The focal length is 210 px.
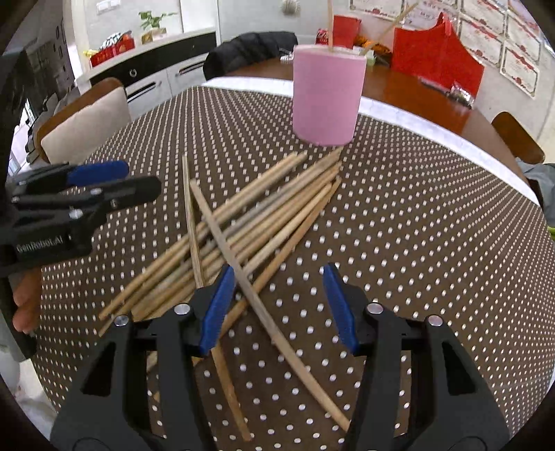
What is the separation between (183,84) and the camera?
104.0cm

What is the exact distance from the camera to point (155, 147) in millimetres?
247

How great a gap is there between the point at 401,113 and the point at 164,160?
373mm

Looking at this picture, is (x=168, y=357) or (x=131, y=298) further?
(x=131, y=298)

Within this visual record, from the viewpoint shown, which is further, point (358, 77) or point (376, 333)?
point (358, 77)

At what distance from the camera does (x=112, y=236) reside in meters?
0.164

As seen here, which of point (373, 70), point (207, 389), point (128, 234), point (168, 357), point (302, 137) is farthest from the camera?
point (373, 70)

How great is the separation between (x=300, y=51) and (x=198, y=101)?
0.237m

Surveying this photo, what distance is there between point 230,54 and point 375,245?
72.3 cm

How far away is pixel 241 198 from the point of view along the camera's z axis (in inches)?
7.06

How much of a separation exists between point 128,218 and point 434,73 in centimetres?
107.7

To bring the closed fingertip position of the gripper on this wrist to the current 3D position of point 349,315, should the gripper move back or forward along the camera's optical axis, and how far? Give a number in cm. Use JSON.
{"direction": "back", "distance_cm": 5.3}

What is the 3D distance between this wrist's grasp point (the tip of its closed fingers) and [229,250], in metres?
0.043

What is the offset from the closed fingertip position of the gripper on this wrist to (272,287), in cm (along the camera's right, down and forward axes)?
(-0.5, 1.0, 1.0)

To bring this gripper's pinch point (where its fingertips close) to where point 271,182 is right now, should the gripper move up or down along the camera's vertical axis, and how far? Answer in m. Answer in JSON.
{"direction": "up", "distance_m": 0.068}

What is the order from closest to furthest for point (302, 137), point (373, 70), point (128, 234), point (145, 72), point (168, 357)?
point (168, 357) < point (128, 234) < point (302, 137) < point (373, 70) < point (145, 72)

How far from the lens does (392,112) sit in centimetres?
29.4

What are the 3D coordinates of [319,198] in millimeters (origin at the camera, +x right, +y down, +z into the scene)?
(35, -16, 181)

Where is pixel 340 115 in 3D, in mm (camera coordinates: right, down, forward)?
(66, -108, 203)

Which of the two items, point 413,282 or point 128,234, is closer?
point 413,282

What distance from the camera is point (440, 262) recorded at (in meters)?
0.135

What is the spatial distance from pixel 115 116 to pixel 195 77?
71.7cm

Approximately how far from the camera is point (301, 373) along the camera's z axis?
97 mm

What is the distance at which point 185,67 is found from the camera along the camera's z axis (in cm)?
97.3

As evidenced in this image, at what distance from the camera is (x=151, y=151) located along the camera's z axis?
24.3cm

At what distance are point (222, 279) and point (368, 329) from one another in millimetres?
70

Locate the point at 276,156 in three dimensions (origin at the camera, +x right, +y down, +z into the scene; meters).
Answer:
(-0.002, -0.065, 0.224)
